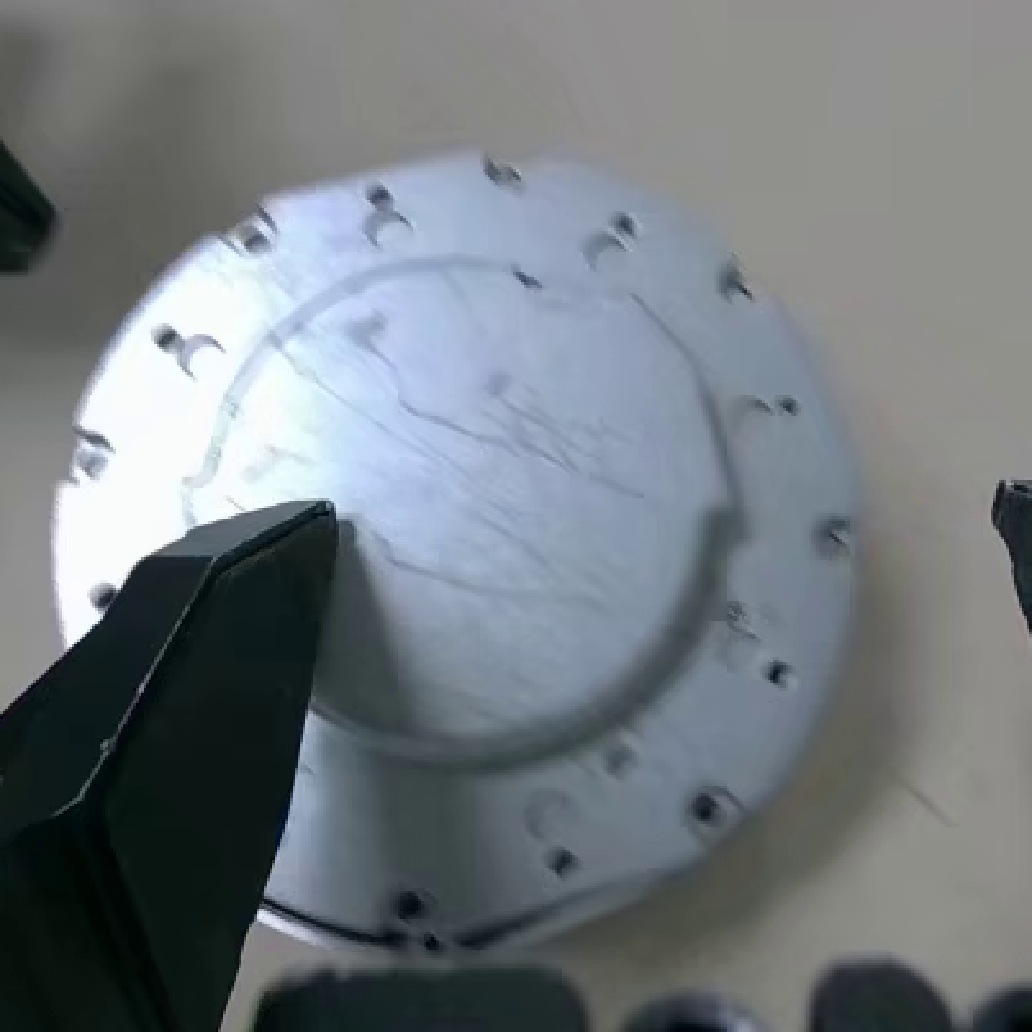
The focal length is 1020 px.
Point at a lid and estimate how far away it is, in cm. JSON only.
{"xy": [486, 548], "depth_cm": 10.3}
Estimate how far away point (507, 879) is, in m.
0.094
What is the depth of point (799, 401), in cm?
11.0
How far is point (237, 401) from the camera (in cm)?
11.1
